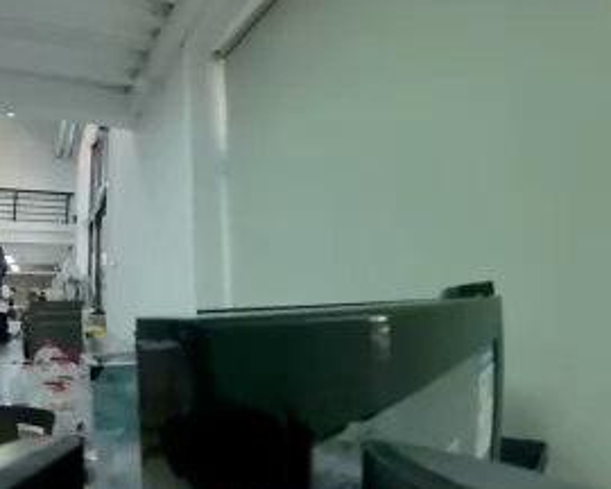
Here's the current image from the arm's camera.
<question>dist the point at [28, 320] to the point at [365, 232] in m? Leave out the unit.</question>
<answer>2.60</answer>
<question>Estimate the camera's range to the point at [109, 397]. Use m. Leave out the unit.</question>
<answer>1.21</answer>
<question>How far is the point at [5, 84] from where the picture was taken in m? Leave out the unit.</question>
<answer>1.87</answer>
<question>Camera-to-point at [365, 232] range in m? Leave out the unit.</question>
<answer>1.18</answer>
